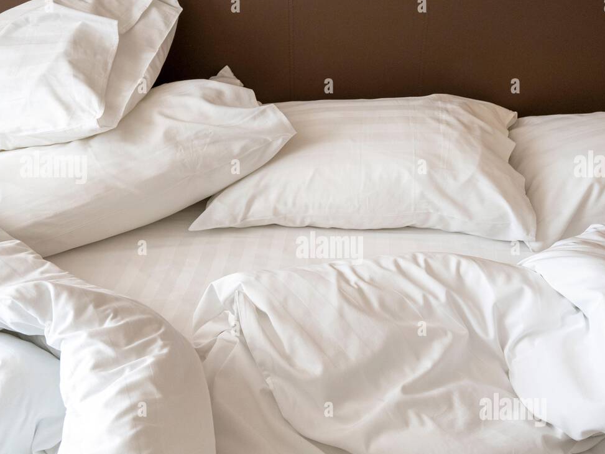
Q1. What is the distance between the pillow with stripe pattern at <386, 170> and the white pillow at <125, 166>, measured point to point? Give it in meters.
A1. 0.517 meters

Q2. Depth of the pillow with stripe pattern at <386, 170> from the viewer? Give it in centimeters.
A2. 207.0 centimeters

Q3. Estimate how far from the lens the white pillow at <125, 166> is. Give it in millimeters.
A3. 1968 millimeters

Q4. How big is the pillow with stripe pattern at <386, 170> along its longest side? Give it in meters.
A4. 0.634 meters

